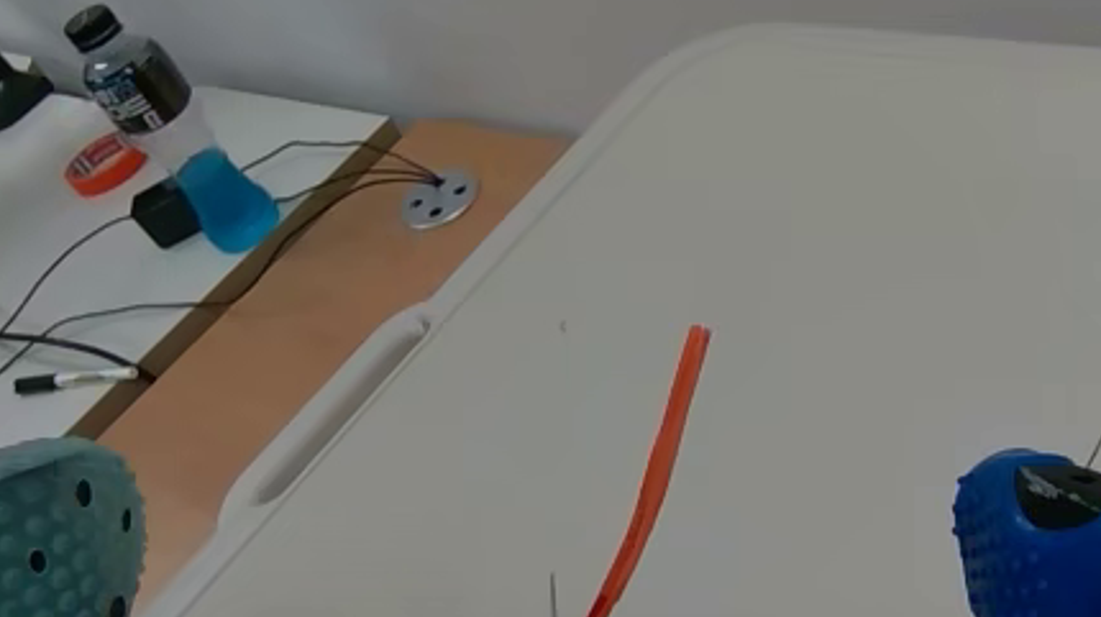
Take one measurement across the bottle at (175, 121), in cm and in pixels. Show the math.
Actual size ~ 6.3 cm
Edges: (141, 149), (199, 103)
Apparent size = sqrt((199 - 141)**2 + (149 - 103)**2) = 74 px
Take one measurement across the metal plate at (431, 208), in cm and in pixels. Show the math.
Actual size ~ 7.0 cm
Edges: (408, 221), (474, 177)
Apparent size = sqrt((474 - 408)**2 + (221 - 177)**2) = 79 px
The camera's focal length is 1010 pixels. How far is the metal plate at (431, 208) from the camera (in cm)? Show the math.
Distance = focal length * actual size / apparent size = 1010 * 7.0 / 79 = 89.5 cm
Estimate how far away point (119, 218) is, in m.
1.023
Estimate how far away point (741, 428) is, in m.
0.344
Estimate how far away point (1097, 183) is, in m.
0.359
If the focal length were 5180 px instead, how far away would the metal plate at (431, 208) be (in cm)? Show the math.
Distance = focal length * actual size / apparent size = 5180 * 7.0 / 79 = 459.0 cm
